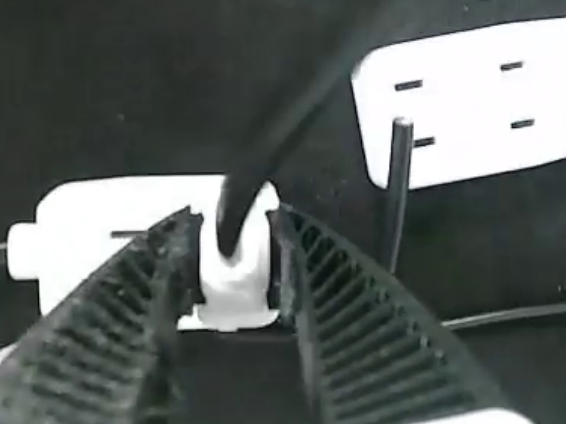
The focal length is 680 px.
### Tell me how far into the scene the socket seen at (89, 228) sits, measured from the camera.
About 14.2cm

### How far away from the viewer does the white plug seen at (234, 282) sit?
About 12.5cm

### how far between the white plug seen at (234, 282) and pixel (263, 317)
About 1.1cm

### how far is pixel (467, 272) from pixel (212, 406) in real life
About 6.6cm

